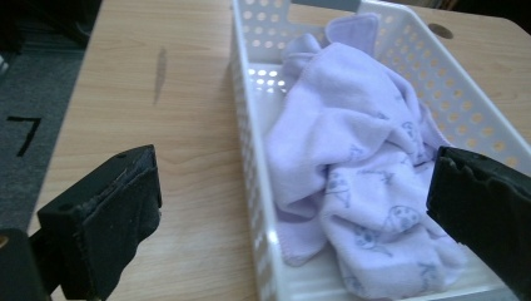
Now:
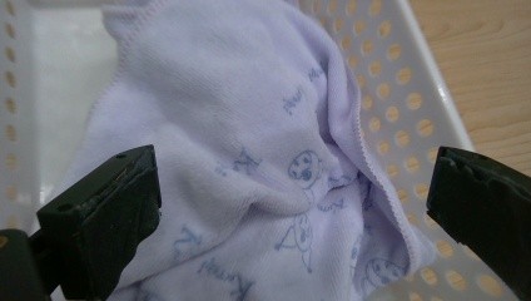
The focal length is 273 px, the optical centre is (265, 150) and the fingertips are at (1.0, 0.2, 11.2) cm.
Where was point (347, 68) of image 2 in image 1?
[417, 96]
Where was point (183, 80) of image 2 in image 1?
[341, 83]
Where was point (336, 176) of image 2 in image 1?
[421, 151]
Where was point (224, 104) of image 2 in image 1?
[366, 92]
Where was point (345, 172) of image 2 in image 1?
[426, 150]
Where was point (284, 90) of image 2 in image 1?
[394, 92]
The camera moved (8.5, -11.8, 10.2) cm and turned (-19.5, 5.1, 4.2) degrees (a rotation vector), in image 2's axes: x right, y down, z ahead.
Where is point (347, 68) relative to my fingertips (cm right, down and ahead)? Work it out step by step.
In image 1: (417, 96)
Lens distortion: small
Corrected for the turn = (417, 96) rotated by (19.5, -5.1, -4.2) degrees = (397, -18)
Disparity in y = -18 - 68 = -86 px
Pixels from centre = -18 - 150 = -168 px
Depth = (focal length · move down - pixels from centre · move ahead) / disparity = (273 · (-11.8) - (-168) · 10.2) / (-86) = (-3221.4 - (-1713.6)) / (-86) = -1507.8 / (-86) = 17.5 cm
Right of the camera = (x - centre x) · depth / focal length = (347 - 265) · 17.5 / 273 = 5.3 cm
Down from the camera = (y - centre y) · depth / focal length = (68 - 150) · 17.5 / 273 = -5.3 cm
Offset = (right, down, depth) - fingertips = (5.3, -5.3, 17.5) - (1.0, 0.2, 11.2) = (4.3, -5.5, 6.3) cm
Would the fingertips close on that exact spot? no
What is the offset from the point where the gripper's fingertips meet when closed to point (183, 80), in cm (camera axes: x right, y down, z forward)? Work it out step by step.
In image 1: (341, 83)
Lens distortion: small
Corrected for the turn = (341, 83) rotated by (19.5, -5.1, -4.2) degrees = (316, -32)
Disparity in x = 316 - 183 = 133 px
Pixels from centre = 316 - 265 = 51 px
Depth = (focal length · move right - pixels from centre · move ahead) / disparity = (273 · 8.5 - 51 · 10.2) / 133 = (2320.5 - 520.2) / 133 = 1800.3 / 133 = 13.5 cm
Right of the camera = (x - centre x) · depth / focal length = (183 - 265) · 13.5 / 273 = -4.1 cm
Down from the camera = (y - centre y) · depth / focal length = (80 - 150) · 13.5 / 273 = -3.5 cm
Offset = (right, down, depth) - fingertips = (-4.1, -3.5, 13.5) - (1.0, 0.2, 11.2) = (-5.1, -3.7, 2.3) cm
Would the fingertips close on that exact spot? no
